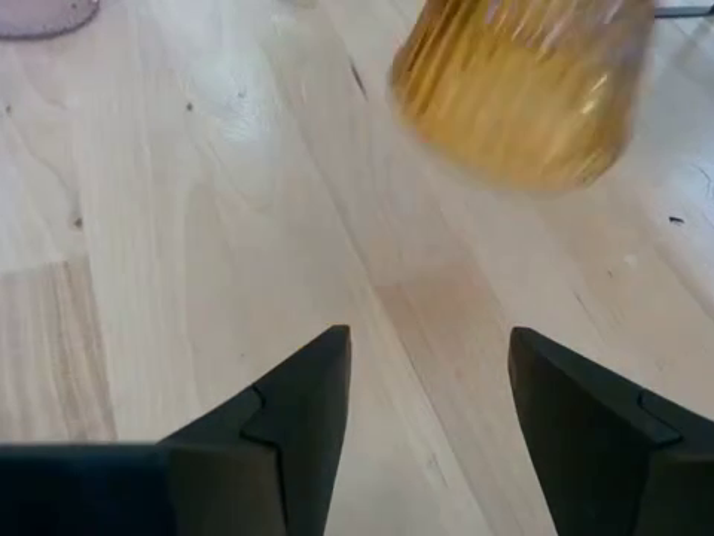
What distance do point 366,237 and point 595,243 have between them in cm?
11.0

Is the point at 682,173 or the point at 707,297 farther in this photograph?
the point at 682,173

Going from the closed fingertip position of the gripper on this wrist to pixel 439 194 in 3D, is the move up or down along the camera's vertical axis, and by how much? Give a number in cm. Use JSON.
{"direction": "up", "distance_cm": 5.2}

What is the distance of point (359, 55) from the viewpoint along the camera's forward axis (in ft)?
0.888

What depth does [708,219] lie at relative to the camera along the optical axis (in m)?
0.244

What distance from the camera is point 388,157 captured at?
0.755 ft

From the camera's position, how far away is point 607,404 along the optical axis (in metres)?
0.068

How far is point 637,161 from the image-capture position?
0.261 meters

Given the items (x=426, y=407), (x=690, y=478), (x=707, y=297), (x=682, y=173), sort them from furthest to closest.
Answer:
(x=682, y=173), (x=707, y=297), (x=426, y=407), (x=690, y=478)

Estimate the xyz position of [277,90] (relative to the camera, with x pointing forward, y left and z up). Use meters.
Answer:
(0.243, 0.039, 0.088)

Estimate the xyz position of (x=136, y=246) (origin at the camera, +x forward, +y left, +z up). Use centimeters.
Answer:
(18.3, 8.1, 0.8)

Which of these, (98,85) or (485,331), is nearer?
(485,331)

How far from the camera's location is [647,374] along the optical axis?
7.31 inches

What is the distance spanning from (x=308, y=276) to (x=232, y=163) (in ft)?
0.213

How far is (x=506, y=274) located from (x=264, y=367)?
0.106 m

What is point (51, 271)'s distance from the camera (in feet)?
0.569

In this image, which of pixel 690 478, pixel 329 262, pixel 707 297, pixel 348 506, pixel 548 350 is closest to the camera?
pixel 690 478

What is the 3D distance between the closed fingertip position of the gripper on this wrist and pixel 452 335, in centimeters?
7.7

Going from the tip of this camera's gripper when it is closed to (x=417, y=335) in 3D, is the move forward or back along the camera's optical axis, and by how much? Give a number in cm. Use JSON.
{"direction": "forward", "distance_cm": 7.2}

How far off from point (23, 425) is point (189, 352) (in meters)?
0.048

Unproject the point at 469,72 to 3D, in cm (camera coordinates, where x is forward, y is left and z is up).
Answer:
(11.5, -2.7, 4.7)

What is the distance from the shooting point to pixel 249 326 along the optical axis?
0.566 feet

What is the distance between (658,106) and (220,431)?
33.8cm

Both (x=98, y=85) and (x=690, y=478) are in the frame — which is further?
(x=98, y=85)

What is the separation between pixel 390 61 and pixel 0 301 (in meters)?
0.215

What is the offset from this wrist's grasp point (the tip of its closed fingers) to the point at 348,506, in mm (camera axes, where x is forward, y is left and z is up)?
(37, 21, -53)

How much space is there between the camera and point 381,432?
0.521 feet
